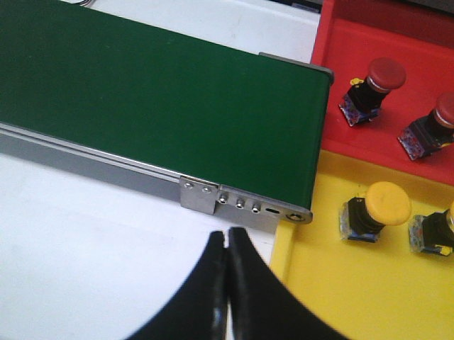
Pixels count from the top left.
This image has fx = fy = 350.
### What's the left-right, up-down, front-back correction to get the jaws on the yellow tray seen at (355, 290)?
0.115 m right, 0.153 m down and 0.164 m forward.

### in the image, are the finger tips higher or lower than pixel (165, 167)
Lower.

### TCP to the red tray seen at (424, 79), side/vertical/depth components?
0.250 m right, 0.011 m up and 0.364 m forward.

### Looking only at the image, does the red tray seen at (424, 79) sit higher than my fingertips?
Yes.

